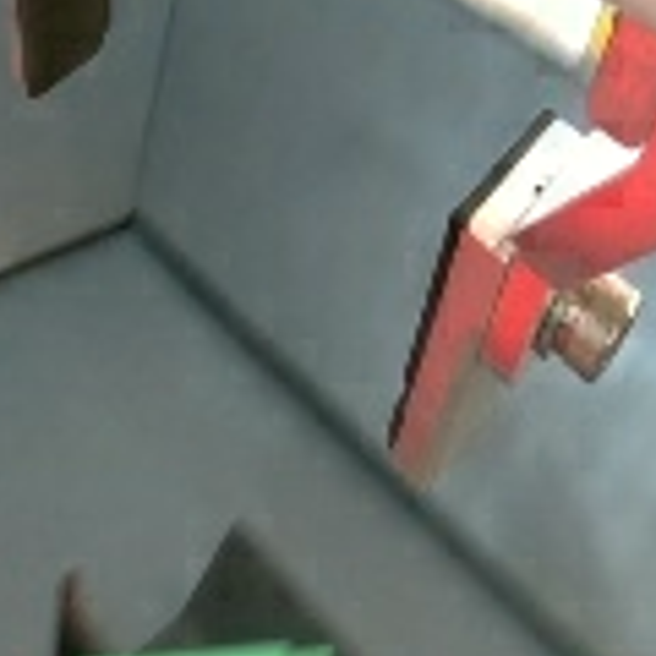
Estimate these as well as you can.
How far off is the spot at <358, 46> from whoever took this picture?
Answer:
55.5 centimeters
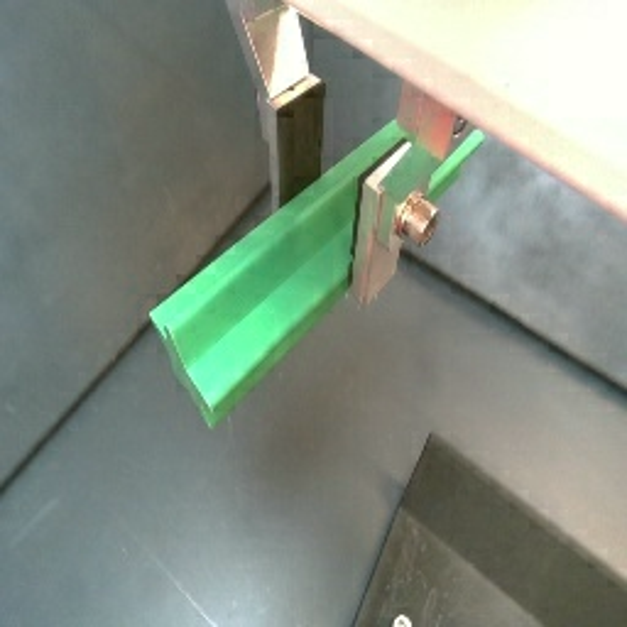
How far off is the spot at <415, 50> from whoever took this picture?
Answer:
6.8 centimeters
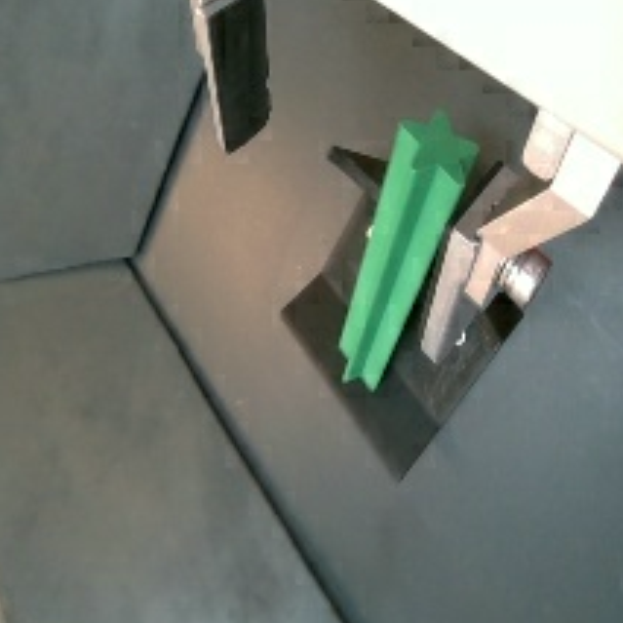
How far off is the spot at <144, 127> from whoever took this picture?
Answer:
40.4 centimeters
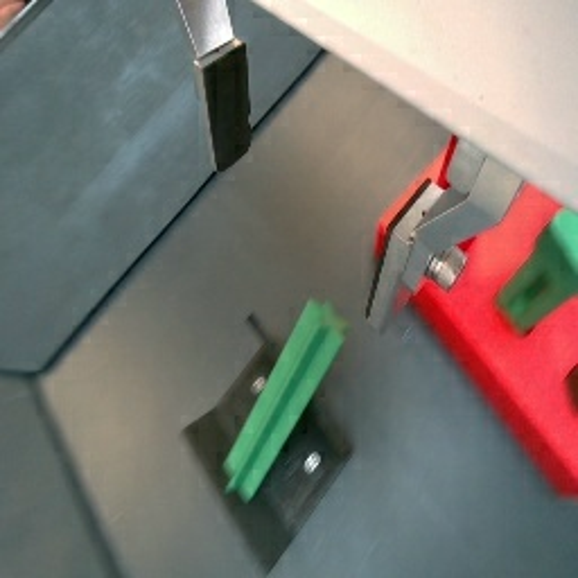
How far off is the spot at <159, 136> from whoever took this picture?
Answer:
40.8 centimeters
